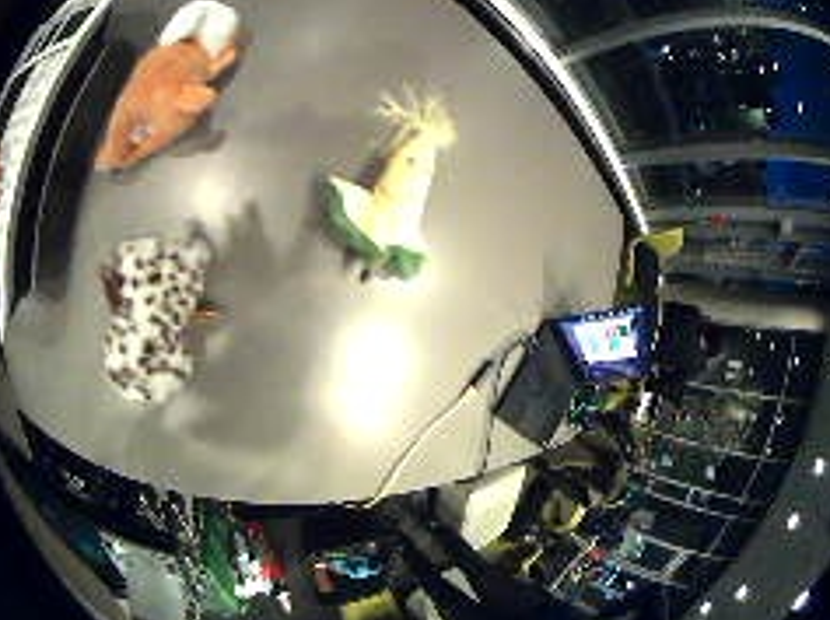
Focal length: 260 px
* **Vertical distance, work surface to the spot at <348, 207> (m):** 0.037
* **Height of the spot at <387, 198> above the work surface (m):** 0.048
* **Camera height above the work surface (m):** 0.322
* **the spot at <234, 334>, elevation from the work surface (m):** 0.000
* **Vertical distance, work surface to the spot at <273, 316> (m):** 0.000
